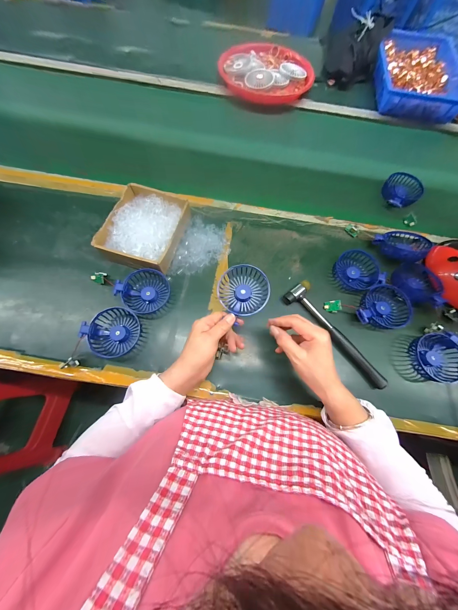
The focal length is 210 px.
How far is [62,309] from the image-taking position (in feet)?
1.380

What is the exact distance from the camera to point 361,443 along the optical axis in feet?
0.948

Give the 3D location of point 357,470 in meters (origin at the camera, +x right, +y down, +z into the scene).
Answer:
(0.147, 0.190, 0.246)

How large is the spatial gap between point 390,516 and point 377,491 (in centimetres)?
2.1

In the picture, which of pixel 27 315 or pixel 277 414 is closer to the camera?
pixel 277 414

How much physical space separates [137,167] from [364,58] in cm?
78.1

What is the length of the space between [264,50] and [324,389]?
1003 mm

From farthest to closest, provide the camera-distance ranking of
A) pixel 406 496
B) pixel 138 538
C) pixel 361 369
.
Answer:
1. pixel 361 369
2. pixel 406 496
3. pixel 138 538

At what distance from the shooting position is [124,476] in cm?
21.7

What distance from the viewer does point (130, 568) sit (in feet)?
0.489

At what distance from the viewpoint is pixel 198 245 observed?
46.1 cm

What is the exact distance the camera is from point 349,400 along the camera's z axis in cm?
30.3

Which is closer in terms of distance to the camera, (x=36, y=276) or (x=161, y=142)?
(x=36, y=276)

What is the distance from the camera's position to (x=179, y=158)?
73.5 centimetres

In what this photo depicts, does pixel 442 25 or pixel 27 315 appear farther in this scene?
pixel 442 25

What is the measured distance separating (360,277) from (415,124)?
0.584 metres

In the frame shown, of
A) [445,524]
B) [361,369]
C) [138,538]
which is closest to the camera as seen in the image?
[138,538]

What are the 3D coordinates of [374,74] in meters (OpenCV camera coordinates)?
(0.469, -0.744, 0.692)

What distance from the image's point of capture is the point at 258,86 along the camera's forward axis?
2.094 ft

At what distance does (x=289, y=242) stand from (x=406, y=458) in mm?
419

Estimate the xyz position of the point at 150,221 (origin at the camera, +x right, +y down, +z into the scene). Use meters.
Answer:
(-0.158, -0.169, 0.434)

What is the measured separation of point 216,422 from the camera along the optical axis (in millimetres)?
275

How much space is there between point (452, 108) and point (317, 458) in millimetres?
955
